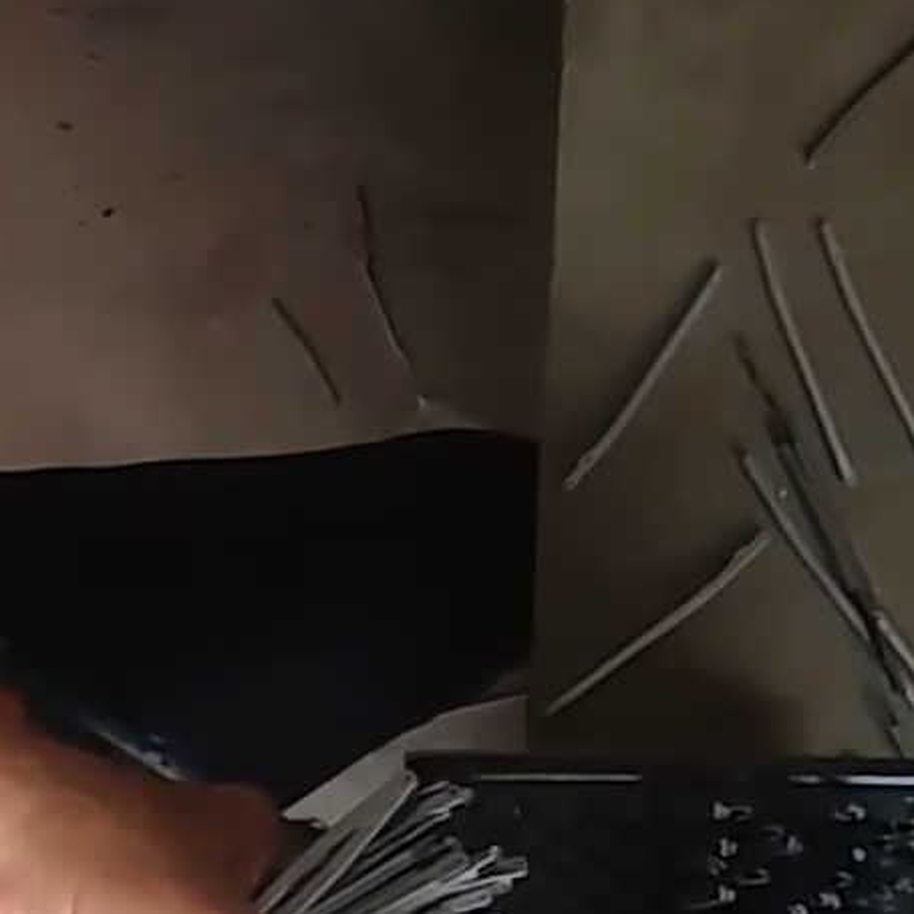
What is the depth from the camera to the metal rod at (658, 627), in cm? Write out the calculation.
Edge pixels: (552, 717), (769, 537)
True size across the view ≈ 10.0 cm
Size in the image = √((769 - 552)² + (717 - 537)²) = 282 px
Focal length ≈ 1260 px
Depth = focal length · true size / size in the image = 1260 · 10.0 / 282 = 44.7 cm
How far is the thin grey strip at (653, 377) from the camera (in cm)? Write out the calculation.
Edge pixels: (722, 266), (568, 493)
True size across the view ≈ 10.2 cm
Size in the image = √((722 - 568)² + (493 - 266)²) = 274 px
Depth = focal length · true size / size in the image = 1260 · 10.2 / 274 = 46.9 cm
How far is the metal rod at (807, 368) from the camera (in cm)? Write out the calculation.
Edge pixels: (752, 221), (846, 483)
True size across the view ≈ 10.5 cm
Size in the image = √((846 - 752)² + (483 - 221)²) = 278 px
Depth = focal length · true size / size in the image = 1260 · 10.5 / 278 = 47.6 cm
